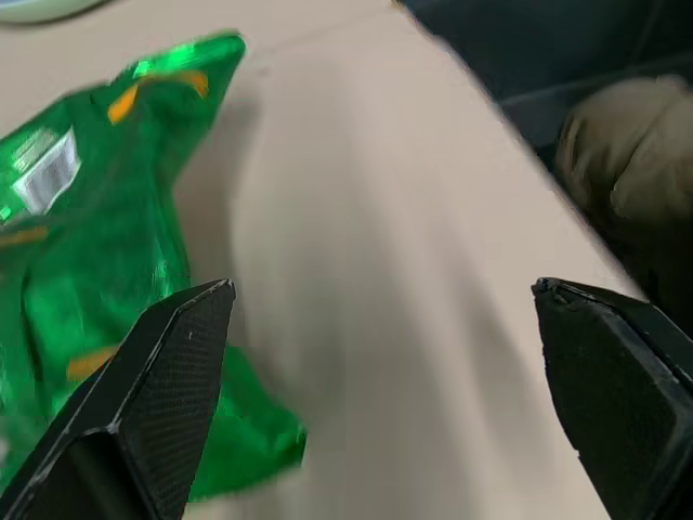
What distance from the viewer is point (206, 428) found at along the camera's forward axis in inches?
3.24

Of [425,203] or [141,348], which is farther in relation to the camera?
[425,203]

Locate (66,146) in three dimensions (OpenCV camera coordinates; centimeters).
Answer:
(-11.1, -4.5, 17.1)

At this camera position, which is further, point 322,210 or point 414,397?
point 322,210

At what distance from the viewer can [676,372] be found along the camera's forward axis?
0.197 ft

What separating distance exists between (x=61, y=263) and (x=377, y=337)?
101 millimetres

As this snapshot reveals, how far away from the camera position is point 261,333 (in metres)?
0.16

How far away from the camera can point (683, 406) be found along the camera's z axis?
0.185ft

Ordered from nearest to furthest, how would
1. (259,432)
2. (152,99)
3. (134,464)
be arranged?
1. (134,464)
2. (259,432)
3. (152,99)

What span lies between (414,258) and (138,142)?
4.23 inches

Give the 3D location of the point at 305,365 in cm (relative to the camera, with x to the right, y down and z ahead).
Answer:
(-1.2, 3.8, 15.3)

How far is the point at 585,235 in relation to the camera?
6.32 inches

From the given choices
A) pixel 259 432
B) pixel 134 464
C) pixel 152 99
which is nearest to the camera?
pixel 134 464

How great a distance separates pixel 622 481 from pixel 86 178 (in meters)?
0.18

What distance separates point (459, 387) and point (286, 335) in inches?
2.56

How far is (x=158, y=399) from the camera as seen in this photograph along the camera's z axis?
64 mm

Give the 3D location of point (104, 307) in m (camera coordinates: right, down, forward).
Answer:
(-0.064, 0.013, 0.114)

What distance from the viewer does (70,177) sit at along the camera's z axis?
0.16 m

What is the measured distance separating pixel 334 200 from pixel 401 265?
0.154 feet

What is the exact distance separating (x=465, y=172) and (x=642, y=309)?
126 millimetres

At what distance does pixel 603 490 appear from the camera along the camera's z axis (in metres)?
0.07

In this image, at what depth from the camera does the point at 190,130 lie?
16.2 centimetres

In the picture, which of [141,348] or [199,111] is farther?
[199,111]
